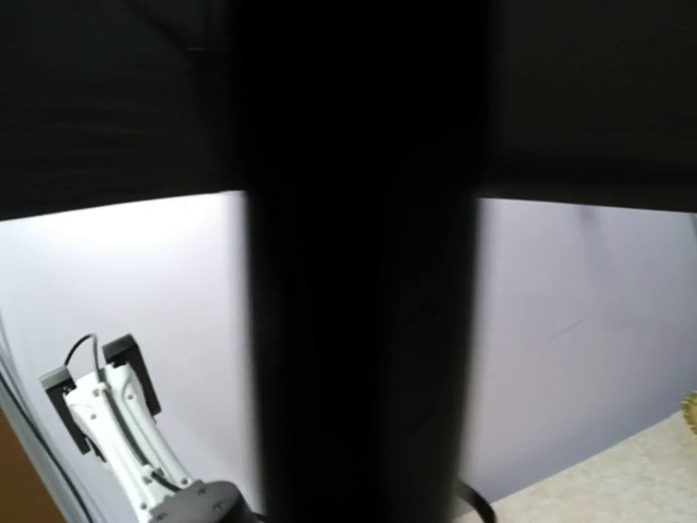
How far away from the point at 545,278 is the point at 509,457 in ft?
0.88

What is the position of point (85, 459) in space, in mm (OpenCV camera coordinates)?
(-368, 282, 727)

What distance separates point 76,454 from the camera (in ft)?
2.38

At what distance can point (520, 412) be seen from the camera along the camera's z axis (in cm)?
77.0

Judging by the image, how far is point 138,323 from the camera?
719mm

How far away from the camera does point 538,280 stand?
75.4 centimetres

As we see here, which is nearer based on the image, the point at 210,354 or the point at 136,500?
the point at 136,500

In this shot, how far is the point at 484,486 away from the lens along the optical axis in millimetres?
779

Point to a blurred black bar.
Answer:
(359,328)

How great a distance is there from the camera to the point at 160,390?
0.73m

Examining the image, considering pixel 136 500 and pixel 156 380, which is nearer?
pixel 136 500

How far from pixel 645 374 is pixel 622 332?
8.1 centimetres

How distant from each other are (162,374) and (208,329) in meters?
0.09

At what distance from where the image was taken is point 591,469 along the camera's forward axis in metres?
0.70

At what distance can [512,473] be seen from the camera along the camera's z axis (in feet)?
2.56

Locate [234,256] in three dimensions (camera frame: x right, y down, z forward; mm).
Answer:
(-141, -7, 715)

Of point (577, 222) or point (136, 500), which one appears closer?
point (136, 500)

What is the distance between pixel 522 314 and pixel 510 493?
0.901ft
